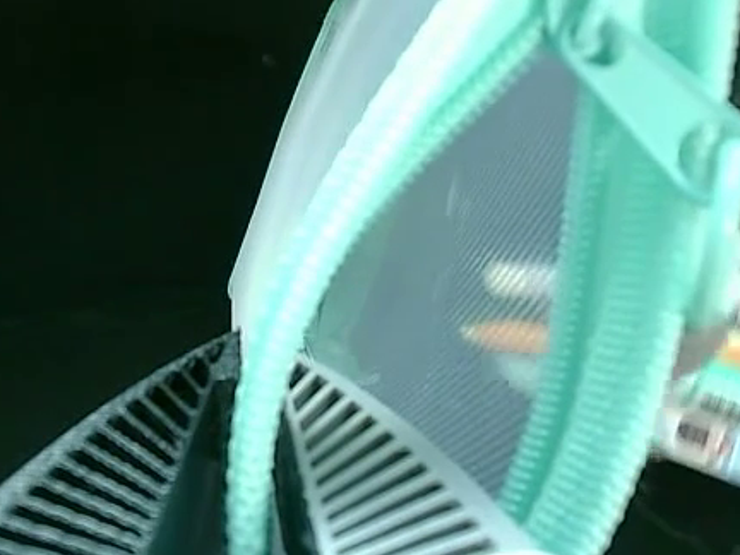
is point 490,526 closer than 40 mm to the camera
(Y/N) -> N
is point 105,40 closer than 600 mm to the camera
(Y/N) -> Y
is point 122,494 closer than 70 mm to the camera
(Y/N) -> N
is point 168,328 closer than 600 mm to the camera
(Y/N) -> Y
is point 117,155 closer than 150 mm to the camera
(Y/N) -> N
is point 26,328 closer than 100 mm to the camera
(Y/N) -> N
how far is it point 117,155 to point 105,40
Give it in mm. Roughly is fine. Reply in plain English. -> Measured in 3D, the distance from point 117,155 to point 105,40 is 49 mm.
Between point 122,494 and point 26,328, how far is it? Give it in mm. Roughly is fine. Reply in plain English. -> Point 26,328 and point 122,494 sit about 213 mm from each other.
